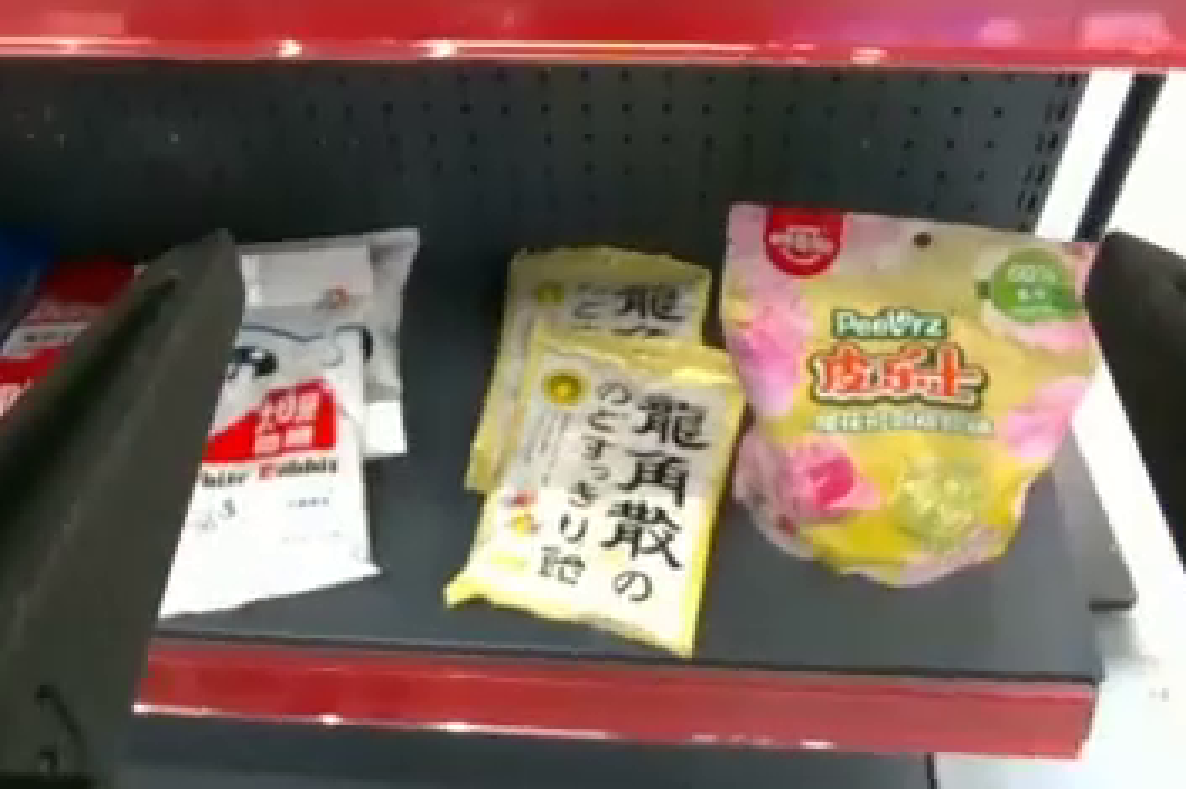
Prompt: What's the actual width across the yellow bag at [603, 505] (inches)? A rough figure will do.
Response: 5 inches

